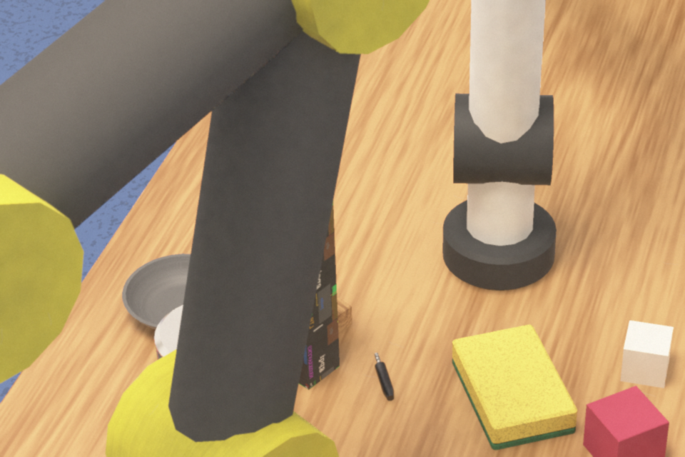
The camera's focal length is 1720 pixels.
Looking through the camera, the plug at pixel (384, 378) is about 1.32 m away.
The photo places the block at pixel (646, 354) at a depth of 1.30 m.
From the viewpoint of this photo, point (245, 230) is 0.97 m away.
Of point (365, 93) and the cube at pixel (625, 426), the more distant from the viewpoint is point (365, 93).
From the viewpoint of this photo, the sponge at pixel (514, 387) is 1.29 m away.
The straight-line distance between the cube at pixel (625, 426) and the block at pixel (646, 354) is 0.09 m.
